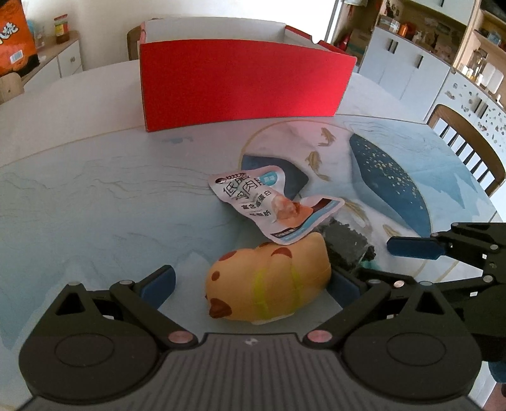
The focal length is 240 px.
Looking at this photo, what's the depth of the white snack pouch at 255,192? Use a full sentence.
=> The white snack pouch at 255,192 has a depth from the camera of 191 millimetres.
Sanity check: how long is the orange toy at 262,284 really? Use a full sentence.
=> The longest measurement of the orange toy at 262,284 is around 71 millimetres.
